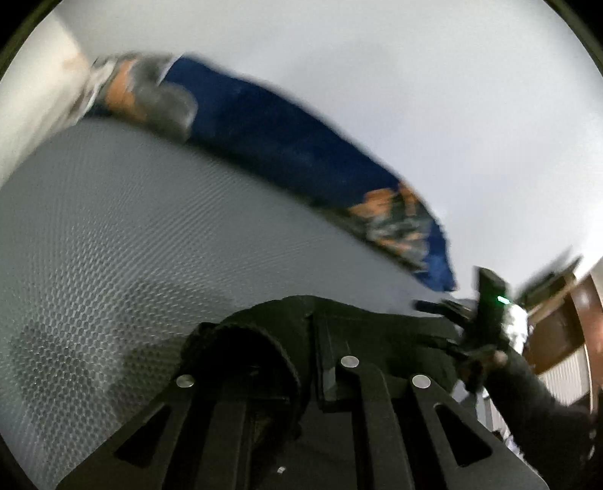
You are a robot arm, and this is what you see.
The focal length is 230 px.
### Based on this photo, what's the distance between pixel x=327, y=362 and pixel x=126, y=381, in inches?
My estimate is 5.8 in.

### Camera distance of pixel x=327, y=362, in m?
Somewhere near 0.073 m.

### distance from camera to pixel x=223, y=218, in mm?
Depth: 258 mm.

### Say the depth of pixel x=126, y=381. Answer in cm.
Roughly 10.9 cm.

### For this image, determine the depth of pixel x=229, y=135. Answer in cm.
About 24.0 cm from the camera.

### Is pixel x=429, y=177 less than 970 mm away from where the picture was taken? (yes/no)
Yes.

